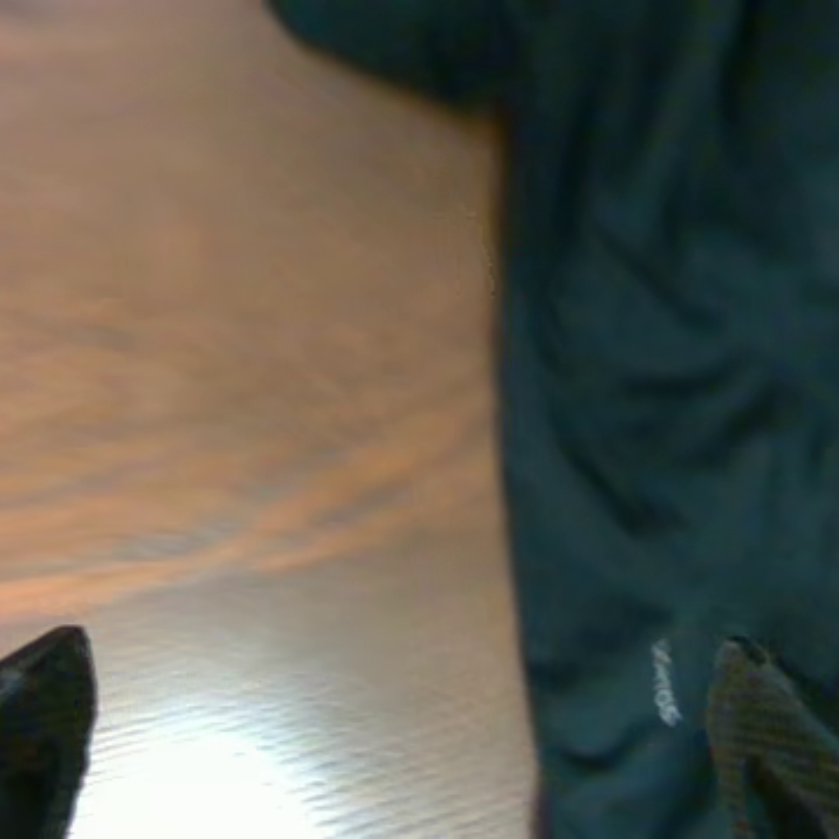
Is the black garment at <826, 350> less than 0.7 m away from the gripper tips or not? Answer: yep
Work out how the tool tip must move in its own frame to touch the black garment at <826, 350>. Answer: 0.166 m to the right, then 0.029 m down, then 0.211 m forward
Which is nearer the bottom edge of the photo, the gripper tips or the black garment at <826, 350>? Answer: the gripper tips
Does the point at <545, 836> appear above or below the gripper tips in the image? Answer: below
